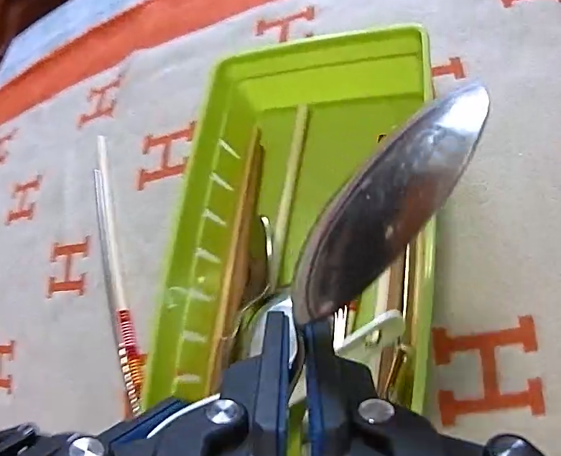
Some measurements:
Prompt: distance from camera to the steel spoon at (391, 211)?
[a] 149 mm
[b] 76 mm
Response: b

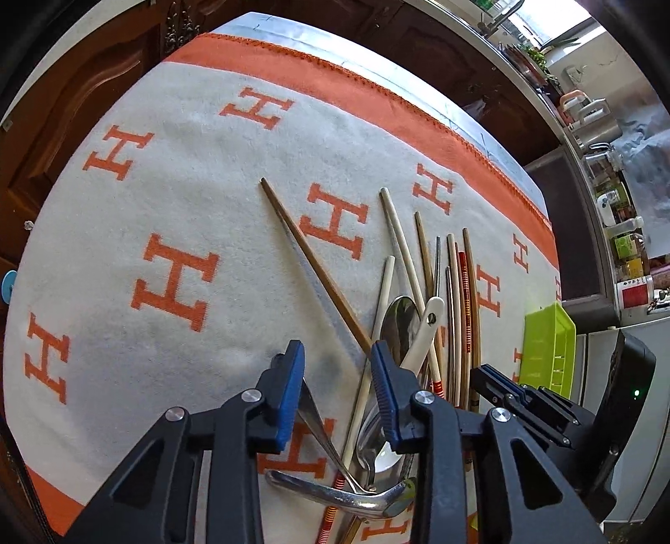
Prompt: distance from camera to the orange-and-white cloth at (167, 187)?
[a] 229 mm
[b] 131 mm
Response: b

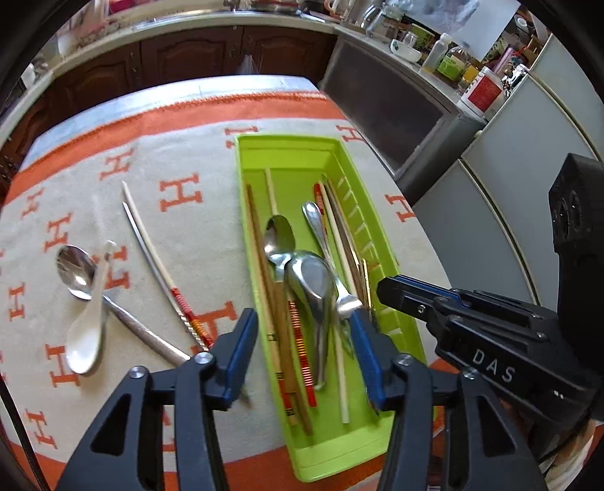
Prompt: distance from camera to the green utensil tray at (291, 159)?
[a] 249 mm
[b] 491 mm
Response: a

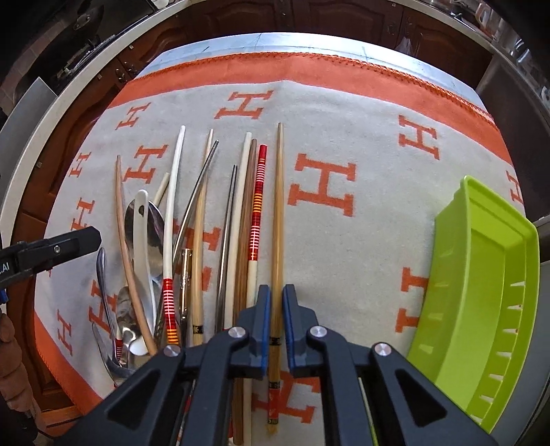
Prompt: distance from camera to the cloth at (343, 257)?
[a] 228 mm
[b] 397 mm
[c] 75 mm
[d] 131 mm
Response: d

